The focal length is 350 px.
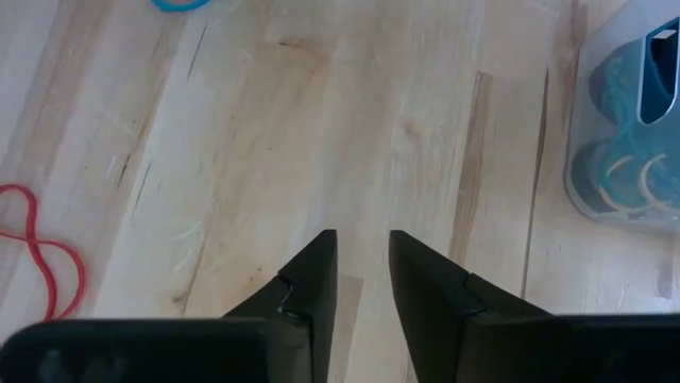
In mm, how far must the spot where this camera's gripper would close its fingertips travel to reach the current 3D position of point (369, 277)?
83

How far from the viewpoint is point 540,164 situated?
8.00 inches

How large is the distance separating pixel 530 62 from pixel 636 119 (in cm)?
7.5

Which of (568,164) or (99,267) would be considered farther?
(568,164)

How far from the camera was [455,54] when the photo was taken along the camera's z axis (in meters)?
0.211

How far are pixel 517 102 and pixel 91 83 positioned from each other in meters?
0.250

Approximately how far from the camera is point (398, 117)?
7.98 inches

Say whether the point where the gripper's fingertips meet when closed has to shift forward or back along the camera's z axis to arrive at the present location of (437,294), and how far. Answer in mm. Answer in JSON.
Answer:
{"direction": "back", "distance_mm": 37}

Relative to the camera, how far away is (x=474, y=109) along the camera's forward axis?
206 millimetres

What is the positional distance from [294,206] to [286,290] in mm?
126

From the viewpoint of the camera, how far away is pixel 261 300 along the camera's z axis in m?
0.062

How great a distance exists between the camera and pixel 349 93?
0.203 meters

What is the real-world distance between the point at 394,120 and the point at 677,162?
12.4 centimetres

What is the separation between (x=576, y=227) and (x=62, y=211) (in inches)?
11.25

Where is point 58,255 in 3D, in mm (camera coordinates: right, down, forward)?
(-146, 34, 179)

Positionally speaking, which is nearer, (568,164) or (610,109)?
(610,109)

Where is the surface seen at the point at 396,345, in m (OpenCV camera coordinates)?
(0.031, 0.082, 0.182)

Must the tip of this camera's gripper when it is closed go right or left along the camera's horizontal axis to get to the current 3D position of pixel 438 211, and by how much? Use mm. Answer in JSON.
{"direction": "right", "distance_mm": 46}

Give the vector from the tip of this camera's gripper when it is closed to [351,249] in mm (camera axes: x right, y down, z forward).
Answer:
(-4, 14, 79)

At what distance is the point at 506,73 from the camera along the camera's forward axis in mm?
211

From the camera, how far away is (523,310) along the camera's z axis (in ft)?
0.203

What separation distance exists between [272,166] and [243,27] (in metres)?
0.087

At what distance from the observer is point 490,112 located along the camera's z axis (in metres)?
0.207

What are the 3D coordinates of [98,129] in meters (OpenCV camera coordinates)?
(-0.134, -0.034, 0.191)
